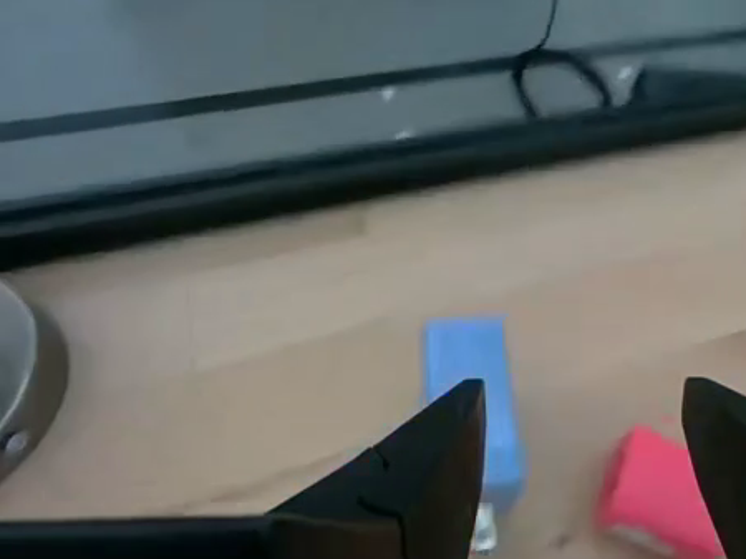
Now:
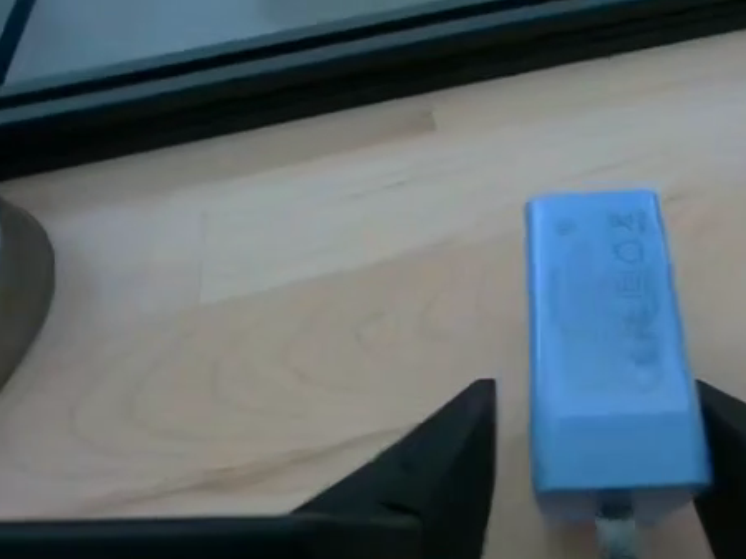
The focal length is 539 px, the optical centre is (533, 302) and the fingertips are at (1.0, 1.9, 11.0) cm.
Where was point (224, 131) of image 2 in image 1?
[202, 233]
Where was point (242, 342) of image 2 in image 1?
[229, 398]
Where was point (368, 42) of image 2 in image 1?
[309, 176]
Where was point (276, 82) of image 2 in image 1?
[243, 199]
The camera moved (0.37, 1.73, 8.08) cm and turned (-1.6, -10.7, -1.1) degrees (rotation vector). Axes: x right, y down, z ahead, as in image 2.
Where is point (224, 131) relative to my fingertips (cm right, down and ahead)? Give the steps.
Same point in image 1: (202, 233)
Lens distortion: small
Corrected for the turn = (202, 233) rotated by (1.6, 10.7, 1.1) degrees = (328, 219)
Shift in x = 328 − 224 = 104 px
Pixels from centre = 328 − 533 = -205 px
Depth = (focal length × move right − pixels from centre × move ahead) / shift = (539 × 0.37 − (-205) × 8.08) / 104 = (199.43 − (-1656.4)) / 104 = 1855.83 / 104 = 17.8 cm
Right of the camera = (x − centre x) × depth / focal length = (224 − 533) × 17.8 / 539 = -10.2 cm
Down from the camera = (y − centre y) × depth / focal length = (131 − 302) × 17.8 / 539 = -5.6 cm
Offset = (right, down, depth) − fingertips = (-10.2, -5.6, 17.8) − (1.0, 1.9, 11.0) = (-11.2, -7.5, 6.8) cm
Between the fingers? no
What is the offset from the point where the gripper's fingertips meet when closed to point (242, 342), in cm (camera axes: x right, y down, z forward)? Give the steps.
Same point in image 1: (229, 398)
Lens distortion: small
Corrected for the turn = (229, 398) rotated by (1.6, 10.7, 1.1) degrees = (350, 371)
Shift in x = 350 − 242 = 108 px
Pixels from centre = 350 − 533 = -183 px
Depth = (focal length × move right − pixels from centre × move ahead) / shift = (539 × 0.37 − (-183) × 8.08) / 108 = (199.43 − (-1478.64)) / 108 = 1678.07 / 108 = 15.5 cm
Right of the camera = (x − centre x) × depth / focal length = (242 − 533) × 15.5 / 539 = -8.4 cm
Down from the camera = (y − centre y) × depth / focal length = (342 − 302) × 15.5 / 539 = 1.2 cm
Offset = (right, down, depth) − fingertips = (-8.4, 1.2, 15.5) − (1.0, 1.9, 11.0) = (-9.4, -0.7, 4.5) cm
Between the fingers? no
